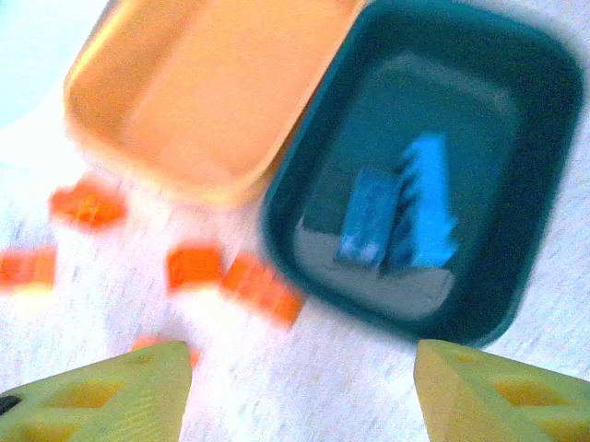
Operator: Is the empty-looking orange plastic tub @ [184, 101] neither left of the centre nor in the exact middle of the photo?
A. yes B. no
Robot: B
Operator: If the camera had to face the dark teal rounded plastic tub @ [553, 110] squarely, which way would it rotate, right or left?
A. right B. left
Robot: A
